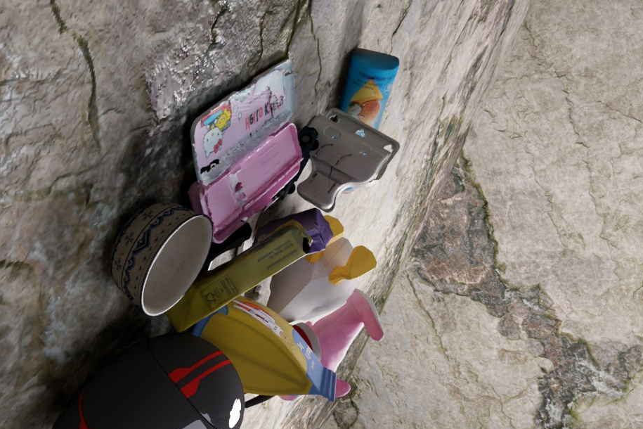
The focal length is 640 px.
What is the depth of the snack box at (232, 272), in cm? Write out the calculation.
Opposite edges: (168, 319), (306, 233)
Real size: about 19.3 cm
Size in pixels = sqrt((306 - 168)^2 + (319 - 233)^2) = 163 px
Distance from the camera = focal length * real size / size in pixels = 640 * 19.3 / 163 = 75.8 cm
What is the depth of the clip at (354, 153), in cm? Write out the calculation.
Opposite edges: (363, 122), (315, 206)
Real size: about 14.0 cm
Size in pixels = sqrt((363 - 315)^2 + (206 - 122)^2) = 97 px
Distance from the camera = focal length * real size / size in pixels = 640 * 14.0 / 97 = 92.4 cm
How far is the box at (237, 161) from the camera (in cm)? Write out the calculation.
Opposite edges: (290, 60), (214, 242)
Real size: about 22.5 cm
Size in pixels = sqrt((290 - 214)^2 + (242 - 60)^2) = 197 px
Distance from the camera = focal length * real size / size in pixels = 640 * 22.5 / 197 = 73.1 cm
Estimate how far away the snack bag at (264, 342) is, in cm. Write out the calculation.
Opposite edges: (239, 297), (332, 401)
Real size: about 19.6 cm
Size in pixels = sqrt((332 - 239)^2 + (401 - 297)^2) = 140 px
Distance from the camera = focal length * real size / size in pixels = 640 * 19.6 / 140 = 89.6 cm
